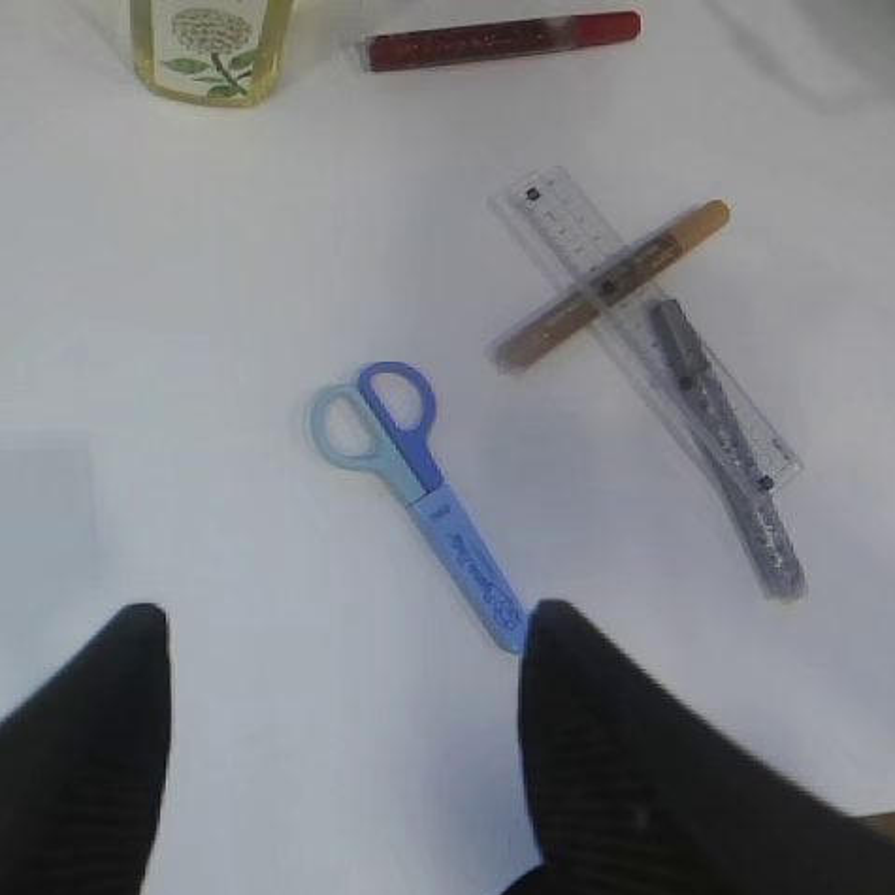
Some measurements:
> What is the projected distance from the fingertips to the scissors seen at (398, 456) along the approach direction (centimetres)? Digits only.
22.5
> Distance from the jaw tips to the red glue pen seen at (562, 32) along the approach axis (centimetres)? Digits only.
35.4
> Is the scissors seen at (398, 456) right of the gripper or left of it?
right
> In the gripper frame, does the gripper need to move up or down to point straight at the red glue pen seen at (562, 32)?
up
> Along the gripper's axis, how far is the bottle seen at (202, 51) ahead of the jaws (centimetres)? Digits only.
28.0
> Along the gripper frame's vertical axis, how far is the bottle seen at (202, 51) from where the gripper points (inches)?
up 3.0
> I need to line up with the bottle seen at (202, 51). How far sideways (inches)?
left 2.1
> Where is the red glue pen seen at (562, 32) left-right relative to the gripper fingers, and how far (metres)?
right 0.100
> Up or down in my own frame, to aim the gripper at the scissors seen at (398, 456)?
down
